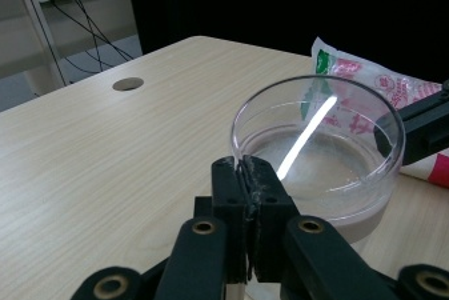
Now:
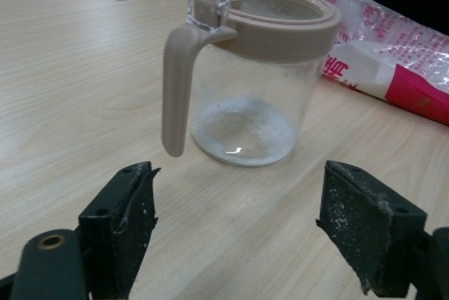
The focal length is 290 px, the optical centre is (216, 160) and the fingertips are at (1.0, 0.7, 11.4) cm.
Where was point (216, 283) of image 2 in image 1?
out of view
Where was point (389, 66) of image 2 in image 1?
[431, 155]
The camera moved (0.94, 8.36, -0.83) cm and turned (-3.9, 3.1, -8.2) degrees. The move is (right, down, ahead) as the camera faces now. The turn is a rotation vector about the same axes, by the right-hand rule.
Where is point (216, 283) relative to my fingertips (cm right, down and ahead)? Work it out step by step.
Match in image 1: out of view, so can't triangulate
Depth ≈ 13.5 cm
Right of the camera = (x - centre x) * depth / focal length = (216 - 216) * 13.5 / 290 = 0.0 cm
Down from the camera = (y - centre y) * depth / focal length = (283 - 160) * 13.5 / 290 = 5.7 cm
From the fingertips = (right, down, depth) - fingertips = (0.0, 5.7, 13.5) - (1.0, 0.7, 11.4) = (-1.0, 5.0, 2.1) cm
Between the fingers? no
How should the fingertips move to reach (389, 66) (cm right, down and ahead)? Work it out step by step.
Match in image 1: (431, 155)
Lens distortion: small
Without the rotation = (431, 155) rotated by (3.9, -3.1, 8.2) degrees = (408, 164)
Parallax in y = 164 - 66 = 98 px
Pixels from centre = 164 - 160 = 4 px
Depth = (focal length * move down - pixels from centre * move ahead) / parallax = (290 * 8.36 - 4 * (-0.83)) / 98 = (2424.4 - (-3.32)) / 98 = 2427.72 / 98 = 24.8 cm
Right of the camera ≈ 15.0 cm
Down from the camera ≈ -8.1 cm
From the fingertips = (right, down, depth) - fingertips = (15.0, -8.1, 24.8) - (1.0, 0.7, 11.4) = (14.0, -8.8, 13.4) cm
Between the fingers? no
